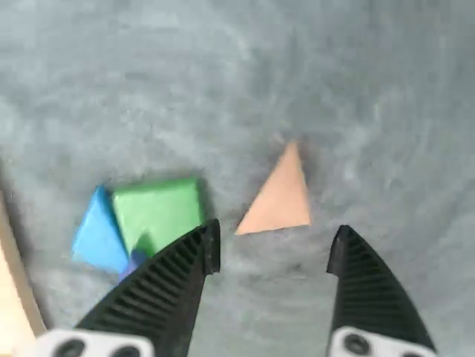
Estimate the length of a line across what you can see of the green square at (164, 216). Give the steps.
Actual span ≈ 3.8 cm
Edges: (119, 225), (201, 209)
Apparent span = sqrt((201 - 119)^2 + (225 - 209)^2) = 84 px
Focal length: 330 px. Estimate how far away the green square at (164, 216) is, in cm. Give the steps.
Depth = focal length * actual span / apparent span = 330 * 3.8 / 84 = 14.9 cm
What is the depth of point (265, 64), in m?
0.133
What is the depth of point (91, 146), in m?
0.146
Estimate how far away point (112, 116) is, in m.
0.141
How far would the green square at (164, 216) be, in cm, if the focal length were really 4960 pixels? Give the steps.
Depth = focal length * actual span / apparent span = 4960 * 3.8 / 84 = 224.4 cm
